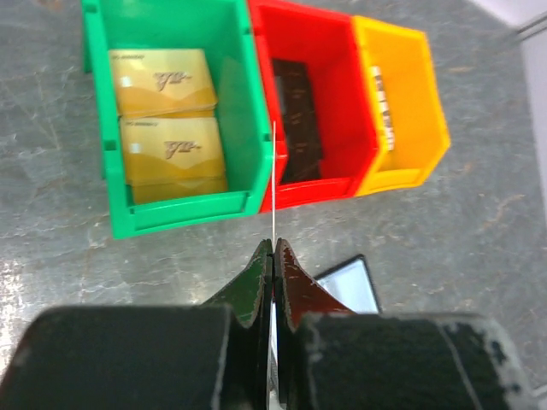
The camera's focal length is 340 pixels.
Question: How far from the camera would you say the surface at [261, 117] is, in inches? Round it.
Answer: 10 inches

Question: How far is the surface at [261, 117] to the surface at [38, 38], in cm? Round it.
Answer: 19 centimetres

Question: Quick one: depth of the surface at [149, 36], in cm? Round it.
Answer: 28 centimetres

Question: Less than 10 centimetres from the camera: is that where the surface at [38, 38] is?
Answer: No

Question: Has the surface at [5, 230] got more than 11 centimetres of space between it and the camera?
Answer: Yes

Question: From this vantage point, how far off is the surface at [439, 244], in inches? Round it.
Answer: 19 inches

